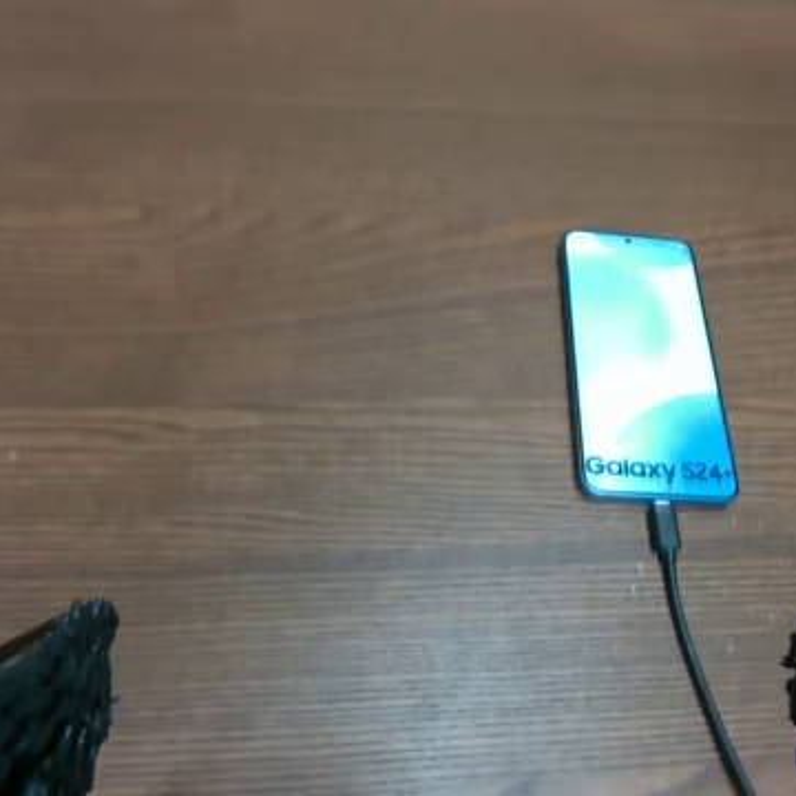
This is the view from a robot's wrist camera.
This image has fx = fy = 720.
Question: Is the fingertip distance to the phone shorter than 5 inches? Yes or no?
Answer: no

